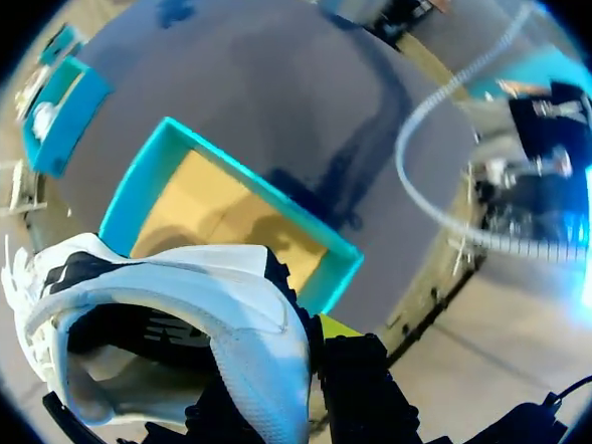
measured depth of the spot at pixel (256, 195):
40.4 centimeters
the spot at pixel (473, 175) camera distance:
139.7 centimeters
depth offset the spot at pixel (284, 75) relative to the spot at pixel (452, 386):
-24.4 centimeters
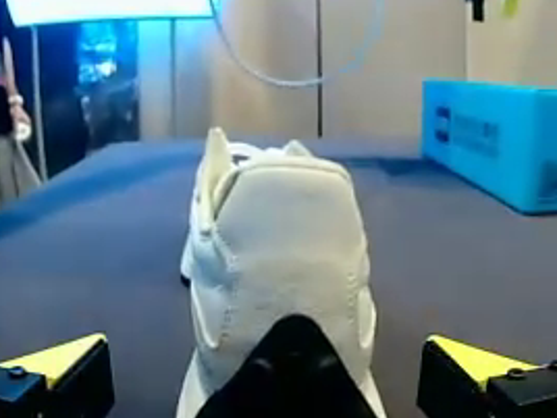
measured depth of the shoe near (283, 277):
13.0 centimeters
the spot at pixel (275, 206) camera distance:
13.3 centimeters
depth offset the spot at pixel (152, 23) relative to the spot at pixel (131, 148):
105.0 centimeters
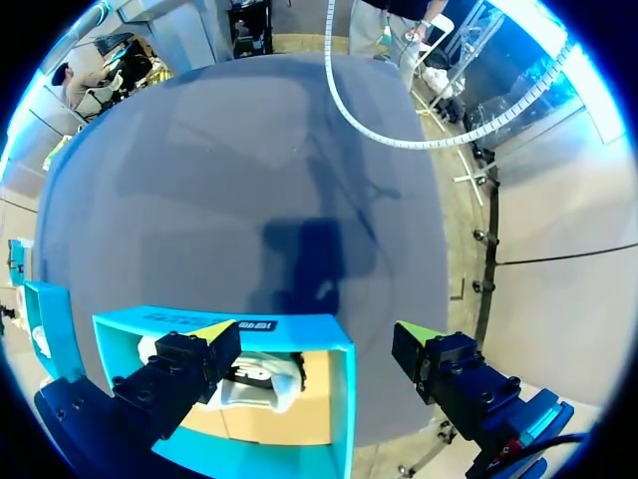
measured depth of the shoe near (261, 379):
25.5 centimeters
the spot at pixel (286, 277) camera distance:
32.9 centimeters
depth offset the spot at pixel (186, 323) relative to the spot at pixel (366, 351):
-9.4 centimeters
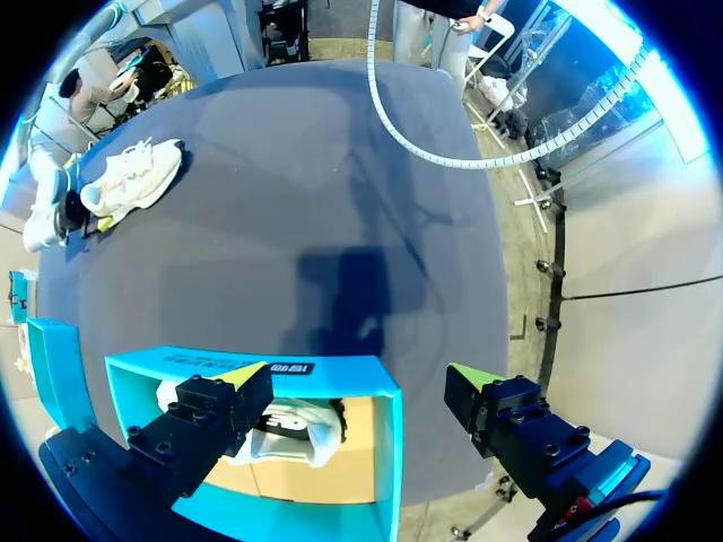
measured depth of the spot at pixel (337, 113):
37.6 centimeters
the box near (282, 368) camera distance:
24.5 centimeters
